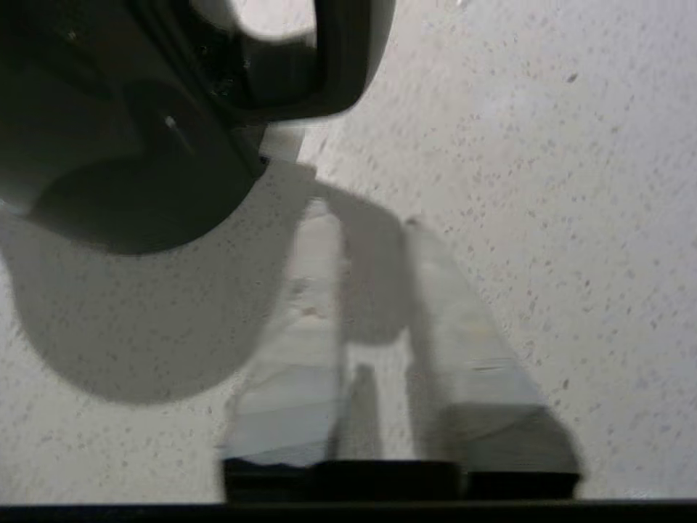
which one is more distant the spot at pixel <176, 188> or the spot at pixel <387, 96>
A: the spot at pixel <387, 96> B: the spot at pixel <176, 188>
A
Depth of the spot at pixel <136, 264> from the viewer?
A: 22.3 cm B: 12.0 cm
A
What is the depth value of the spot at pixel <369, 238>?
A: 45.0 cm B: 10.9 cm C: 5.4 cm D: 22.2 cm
D
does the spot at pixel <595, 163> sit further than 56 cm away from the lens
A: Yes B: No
B
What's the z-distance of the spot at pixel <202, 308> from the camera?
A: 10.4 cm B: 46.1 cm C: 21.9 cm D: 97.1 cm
C
